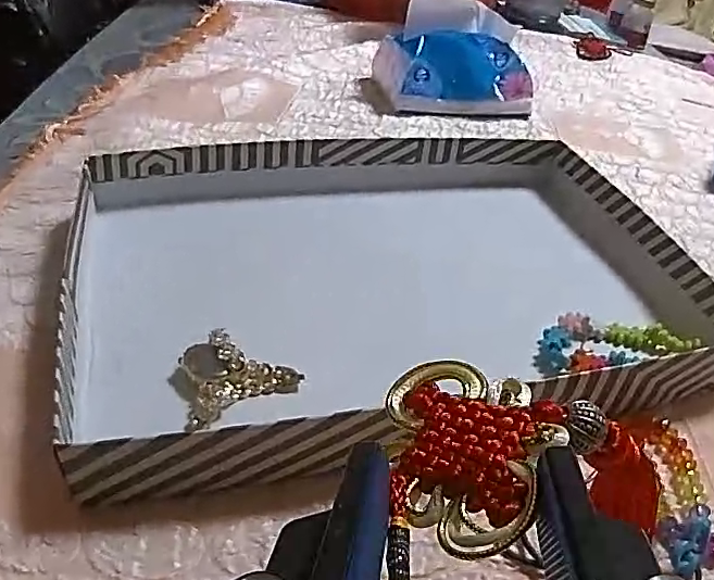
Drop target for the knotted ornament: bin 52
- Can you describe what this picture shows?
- A gripper holds a red knotted ornament with gold cord loops at the front edge of a shallow box containing a pale beaded item and some colourful beads, on a pale, textured cloth, with a blue item in a white package behind it.
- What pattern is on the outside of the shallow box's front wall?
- It has dark and light diagonal stripes.
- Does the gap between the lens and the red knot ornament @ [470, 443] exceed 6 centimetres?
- Yes.
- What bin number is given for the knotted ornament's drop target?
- The drop target is bin 52.
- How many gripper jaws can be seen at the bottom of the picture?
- Two gripper jaws can be seen.
